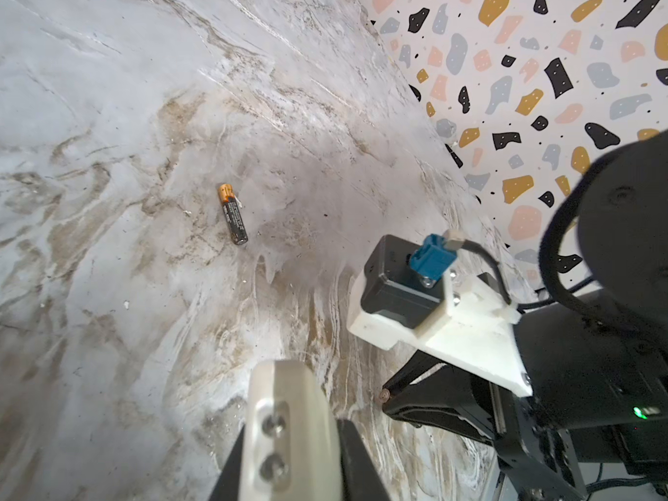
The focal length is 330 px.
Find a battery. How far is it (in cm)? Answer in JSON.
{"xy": [227, 197], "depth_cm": 23.9}
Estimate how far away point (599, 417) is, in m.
0.15
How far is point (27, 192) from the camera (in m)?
0.17
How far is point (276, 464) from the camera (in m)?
0.06
